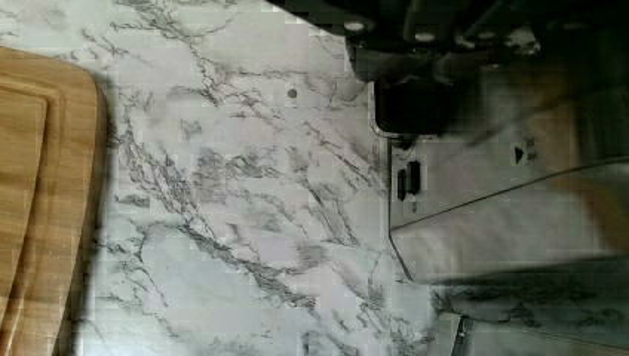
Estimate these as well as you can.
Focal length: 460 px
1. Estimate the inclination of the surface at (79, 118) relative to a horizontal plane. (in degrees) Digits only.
2
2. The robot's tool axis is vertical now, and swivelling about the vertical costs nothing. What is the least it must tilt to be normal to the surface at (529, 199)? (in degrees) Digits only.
84
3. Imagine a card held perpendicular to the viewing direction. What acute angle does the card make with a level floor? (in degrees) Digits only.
16
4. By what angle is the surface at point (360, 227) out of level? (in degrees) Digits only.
0
